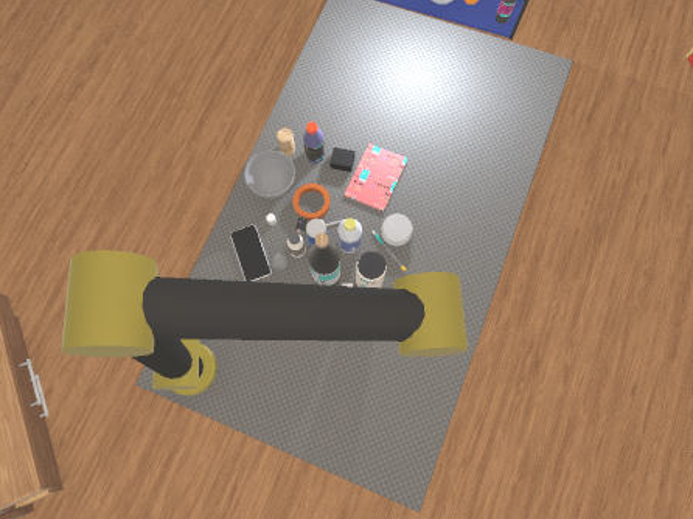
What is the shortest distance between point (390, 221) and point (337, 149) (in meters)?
0.27

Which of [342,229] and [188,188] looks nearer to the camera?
[342,229]

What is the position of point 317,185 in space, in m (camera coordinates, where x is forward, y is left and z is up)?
(1.481, 0.082, 0.209)

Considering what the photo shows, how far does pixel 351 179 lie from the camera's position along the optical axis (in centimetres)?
150.2

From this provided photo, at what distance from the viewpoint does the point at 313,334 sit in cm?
71.3

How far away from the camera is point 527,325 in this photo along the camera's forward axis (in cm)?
201.4

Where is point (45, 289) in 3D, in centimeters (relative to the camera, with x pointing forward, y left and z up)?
(205.6, 122.2, -12.3)

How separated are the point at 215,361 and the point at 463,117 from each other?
39.40 inches

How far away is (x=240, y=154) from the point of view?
2237 millimetres

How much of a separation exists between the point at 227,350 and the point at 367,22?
1.11 metres

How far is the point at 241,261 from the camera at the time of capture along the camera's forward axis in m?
1.43

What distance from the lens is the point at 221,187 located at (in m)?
2.19

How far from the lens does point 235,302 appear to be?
0.66 meters

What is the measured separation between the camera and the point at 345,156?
149.9 centimetres

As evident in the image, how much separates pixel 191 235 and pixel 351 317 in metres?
1.55

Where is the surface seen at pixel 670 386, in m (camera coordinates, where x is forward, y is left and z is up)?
(1.948, -1.180, -0.463)

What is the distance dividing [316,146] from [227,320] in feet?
2.87

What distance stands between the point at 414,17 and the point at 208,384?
4.196 feet

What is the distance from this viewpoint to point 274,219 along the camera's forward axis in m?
1.45
